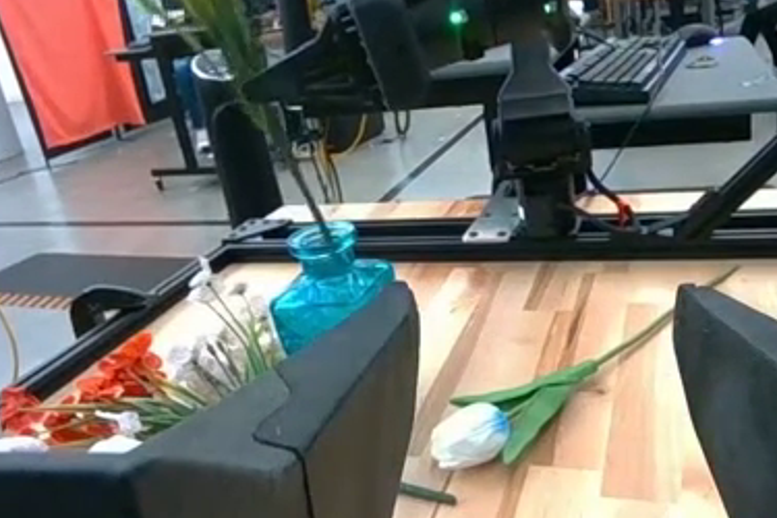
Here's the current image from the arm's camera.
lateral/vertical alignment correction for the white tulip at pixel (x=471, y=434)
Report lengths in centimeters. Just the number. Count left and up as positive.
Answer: [2.1, -21.0]
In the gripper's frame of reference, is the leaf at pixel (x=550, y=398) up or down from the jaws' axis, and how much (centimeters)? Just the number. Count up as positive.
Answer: -22.2
